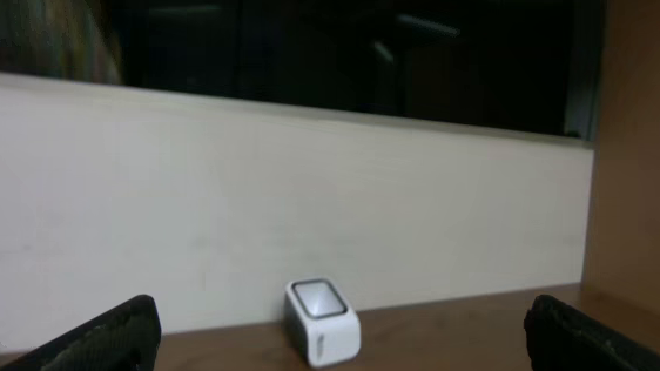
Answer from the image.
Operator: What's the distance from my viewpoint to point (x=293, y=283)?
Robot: About 61.5 cm from the camera.
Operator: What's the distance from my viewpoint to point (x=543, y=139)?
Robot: About 91.7 cm from the camera.
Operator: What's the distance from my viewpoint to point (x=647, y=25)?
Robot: About 84.3 cm from the camera.
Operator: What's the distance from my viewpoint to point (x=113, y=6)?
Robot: About 59.9 cm from the camera.
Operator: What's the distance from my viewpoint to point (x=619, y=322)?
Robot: About 78.4 cm from the camera.
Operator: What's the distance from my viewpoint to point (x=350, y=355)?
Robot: About 56.8 cm from the camera.
